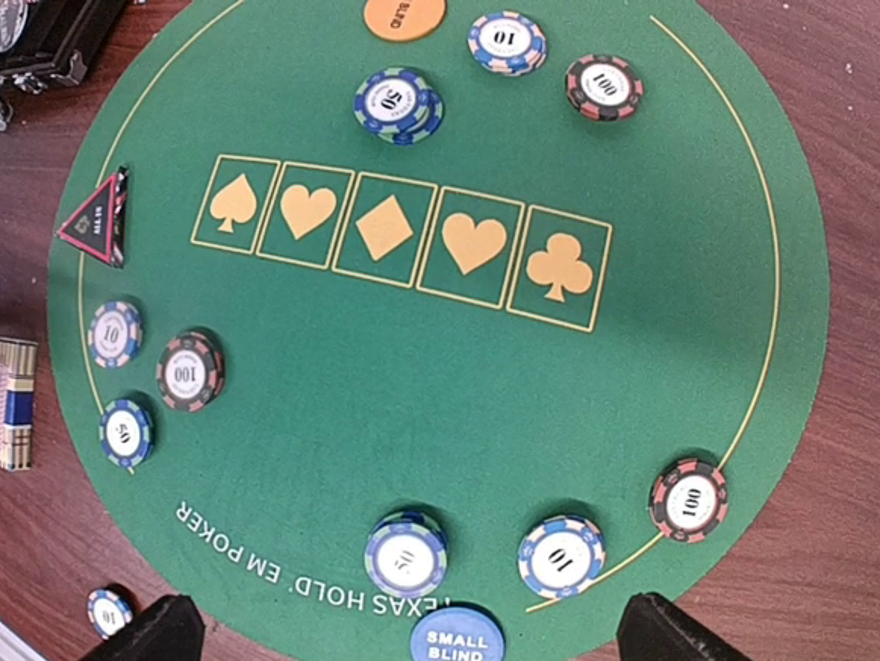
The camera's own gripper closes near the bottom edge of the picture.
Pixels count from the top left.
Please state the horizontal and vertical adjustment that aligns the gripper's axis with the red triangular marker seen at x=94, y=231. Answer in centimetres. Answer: Left: 19.8 cm, up: 5.0 cm
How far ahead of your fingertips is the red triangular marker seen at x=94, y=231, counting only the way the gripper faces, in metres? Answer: 0.225 m
